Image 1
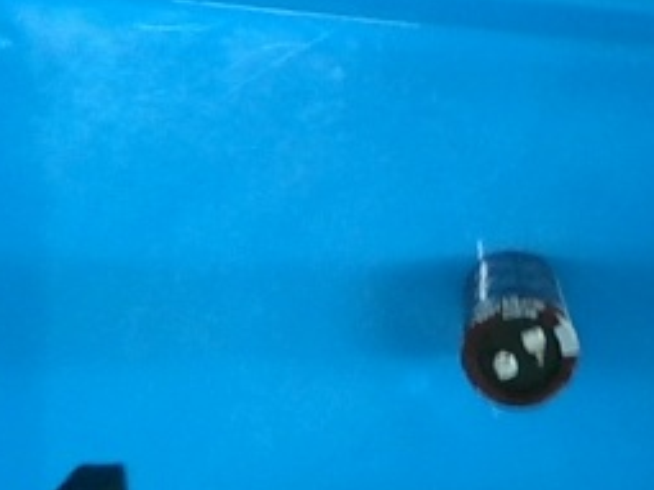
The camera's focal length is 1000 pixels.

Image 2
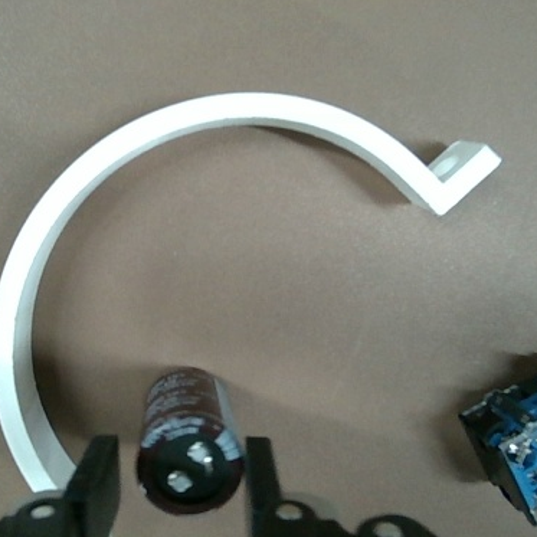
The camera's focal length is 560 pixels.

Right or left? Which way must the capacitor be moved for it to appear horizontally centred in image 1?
left
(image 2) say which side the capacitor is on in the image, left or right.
left
